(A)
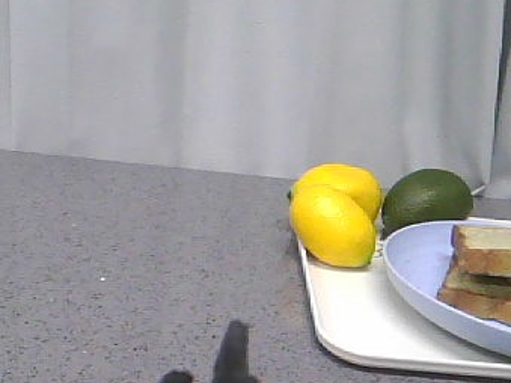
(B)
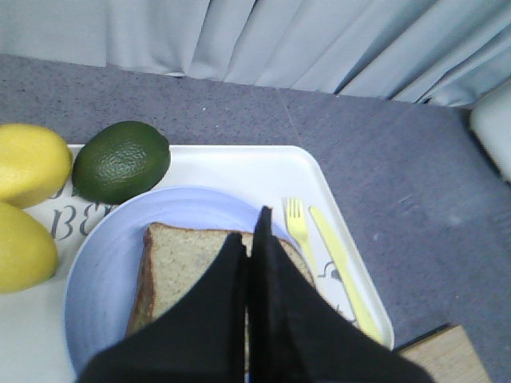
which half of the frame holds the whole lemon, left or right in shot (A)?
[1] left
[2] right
[2]
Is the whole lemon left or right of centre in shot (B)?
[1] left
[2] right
[1]
